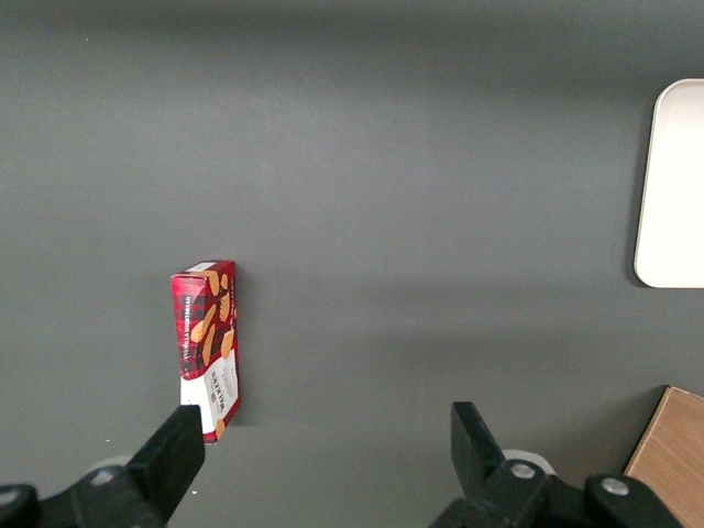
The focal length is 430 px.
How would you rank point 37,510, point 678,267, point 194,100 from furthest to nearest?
point 678,267 → point 194,100 → point 37,510

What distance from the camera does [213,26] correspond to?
497mm

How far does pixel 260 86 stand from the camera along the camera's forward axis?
50.8 cm

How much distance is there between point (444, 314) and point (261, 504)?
1.219 feet

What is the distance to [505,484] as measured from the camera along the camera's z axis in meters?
0.092

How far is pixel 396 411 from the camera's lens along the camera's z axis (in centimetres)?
57.9

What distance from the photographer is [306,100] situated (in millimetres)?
511

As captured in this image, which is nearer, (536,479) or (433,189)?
(536,479)

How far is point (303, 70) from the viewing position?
505mm

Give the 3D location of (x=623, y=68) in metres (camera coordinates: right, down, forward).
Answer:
(0.323, -0.242, 0.511)

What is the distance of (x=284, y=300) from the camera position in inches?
21.69

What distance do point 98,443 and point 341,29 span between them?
626 millimetres

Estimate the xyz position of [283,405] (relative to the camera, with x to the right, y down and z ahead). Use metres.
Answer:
(-0.097, 0.183, 0.575)

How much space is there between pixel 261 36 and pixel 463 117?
258 millimetres

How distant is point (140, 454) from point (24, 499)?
2.4cm

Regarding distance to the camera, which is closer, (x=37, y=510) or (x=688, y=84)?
(x=37, y=510)

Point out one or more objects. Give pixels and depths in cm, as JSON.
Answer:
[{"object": "red biscuit box", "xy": [207, 347], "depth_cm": 47.1}, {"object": "tray", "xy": [673, 187], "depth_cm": 53.3}]

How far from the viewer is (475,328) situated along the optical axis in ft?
1.841
